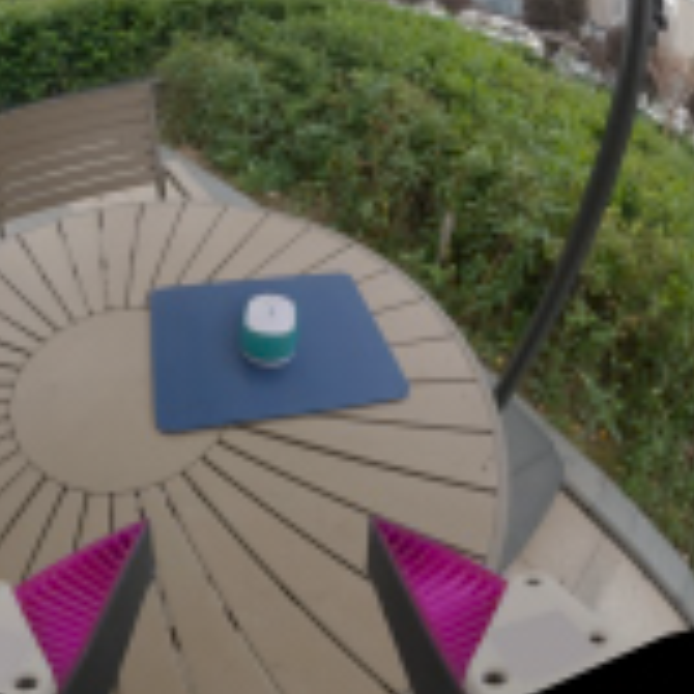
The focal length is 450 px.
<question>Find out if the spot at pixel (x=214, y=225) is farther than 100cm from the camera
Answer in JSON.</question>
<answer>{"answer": false}</answer>
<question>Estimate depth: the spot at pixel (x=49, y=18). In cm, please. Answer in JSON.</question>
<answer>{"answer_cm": 190.4}</answer>
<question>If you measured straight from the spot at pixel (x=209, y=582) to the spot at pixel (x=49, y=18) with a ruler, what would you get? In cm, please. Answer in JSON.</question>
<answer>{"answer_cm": 342.0}</answer>
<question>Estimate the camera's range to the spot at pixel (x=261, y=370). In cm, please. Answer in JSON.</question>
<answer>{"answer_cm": 45.2}</answer>
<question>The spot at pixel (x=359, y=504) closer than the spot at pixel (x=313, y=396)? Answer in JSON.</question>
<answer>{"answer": true}</answer>
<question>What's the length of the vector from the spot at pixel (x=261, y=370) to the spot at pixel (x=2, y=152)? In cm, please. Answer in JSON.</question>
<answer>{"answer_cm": 92.8}</answer>
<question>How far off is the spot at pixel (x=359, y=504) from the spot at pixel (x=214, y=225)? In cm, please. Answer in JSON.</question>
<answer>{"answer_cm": 46.2}</answer>
